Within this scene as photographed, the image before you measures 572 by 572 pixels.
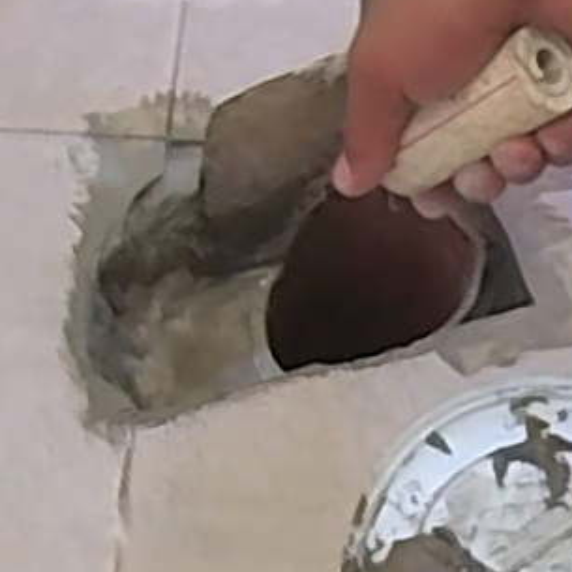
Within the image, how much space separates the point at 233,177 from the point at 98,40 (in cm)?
11.6

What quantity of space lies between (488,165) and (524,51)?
0.050m

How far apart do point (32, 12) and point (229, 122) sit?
0.161 m

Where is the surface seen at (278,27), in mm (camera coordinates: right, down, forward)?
(-3, -128, 574)

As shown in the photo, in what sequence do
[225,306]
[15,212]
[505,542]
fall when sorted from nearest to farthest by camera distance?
1. [505,542]
2. [15,212]
3. [225,306]

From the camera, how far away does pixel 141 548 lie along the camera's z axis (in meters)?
0.447

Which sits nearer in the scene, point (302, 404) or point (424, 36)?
point (424, 36)

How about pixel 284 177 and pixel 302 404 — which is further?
pixel 284 177

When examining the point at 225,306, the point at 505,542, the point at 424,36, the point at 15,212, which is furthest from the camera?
the point at 225,306

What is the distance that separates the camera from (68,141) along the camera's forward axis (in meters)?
0.550

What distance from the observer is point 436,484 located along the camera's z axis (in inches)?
17.96

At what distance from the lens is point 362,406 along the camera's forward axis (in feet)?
1.564

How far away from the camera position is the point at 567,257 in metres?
0.522

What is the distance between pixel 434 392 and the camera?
1.573ft

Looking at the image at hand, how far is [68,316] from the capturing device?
50.4 cm

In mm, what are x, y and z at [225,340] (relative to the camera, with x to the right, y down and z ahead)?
(-31, 28, 575)

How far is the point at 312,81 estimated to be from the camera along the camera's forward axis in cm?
48.8

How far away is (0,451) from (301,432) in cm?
12.8

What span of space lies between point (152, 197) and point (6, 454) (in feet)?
0.465

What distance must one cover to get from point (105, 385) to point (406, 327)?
229 mm

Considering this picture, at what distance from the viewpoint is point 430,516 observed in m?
0.450

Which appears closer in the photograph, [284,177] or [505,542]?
[505,542]

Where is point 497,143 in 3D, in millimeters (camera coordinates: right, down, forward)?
(75, -50, 399)
